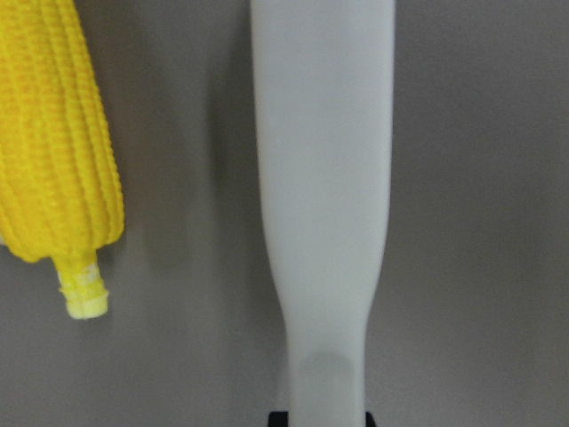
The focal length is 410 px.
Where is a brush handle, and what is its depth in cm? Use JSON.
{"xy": [324, 177], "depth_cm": 13.4}
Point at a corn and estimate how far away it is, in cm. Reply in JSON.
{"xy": [58, 132], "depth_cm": 17.1}
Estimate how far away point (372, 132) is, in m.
0.13
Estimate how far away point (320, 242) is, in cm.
13.9
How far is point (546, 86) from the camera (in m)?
0.19
